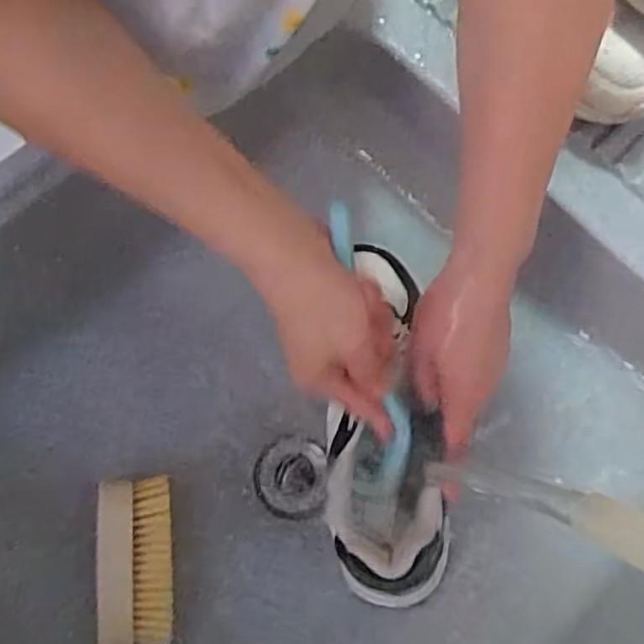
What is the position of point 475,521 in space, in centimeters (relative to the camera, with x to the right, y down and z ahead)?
(12.1, 15.7, 52.9)

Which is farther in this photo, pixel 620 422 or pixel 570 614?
pixel 620 422

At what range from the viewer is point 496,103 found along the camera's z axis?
0.365 metres

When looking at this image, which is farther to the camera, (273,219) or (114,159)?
(273,219)

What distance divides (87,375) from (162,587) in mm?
180

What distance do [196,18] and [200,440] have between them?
0.334m

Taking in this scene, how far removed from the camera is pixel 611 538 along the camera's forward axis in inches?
9.90

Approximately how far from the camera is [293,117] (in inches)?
22.31

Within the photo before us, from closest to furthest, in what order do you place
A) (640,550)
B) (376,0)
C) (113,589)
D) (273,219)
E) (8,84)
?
(640,550)
(8,84)
(273,219)
(113,589)
(376,0)

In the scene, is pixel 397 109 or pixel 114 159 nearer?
pixel 114 159

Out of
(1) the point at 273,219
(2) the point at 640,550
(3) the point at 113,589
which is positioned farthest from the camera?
(3) the point at 113,589

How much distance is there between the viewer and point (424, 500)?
1.487ft

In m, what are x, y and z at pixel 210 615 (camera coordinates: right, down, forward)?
(-0.085, 0.223, 0.505)

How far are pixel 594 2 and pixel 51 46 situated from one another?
261 mm

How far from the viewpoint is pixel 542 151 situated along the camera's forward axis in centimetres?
37.1

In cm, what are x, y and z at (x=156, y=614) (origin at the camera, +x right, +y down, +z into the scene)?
(-11.6, 20.4, 46.4)

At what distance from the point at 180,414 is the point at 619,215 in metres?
0.377

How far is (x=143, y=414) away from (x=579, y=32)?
0.421 metres

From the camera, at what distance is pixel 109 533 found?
470mm

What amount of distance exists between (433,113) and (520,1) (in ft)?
0.649

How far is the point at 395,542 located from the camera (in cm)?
44.0

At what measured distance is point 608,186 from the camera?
49.4 centimetres

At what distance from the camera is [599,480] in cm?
51.6
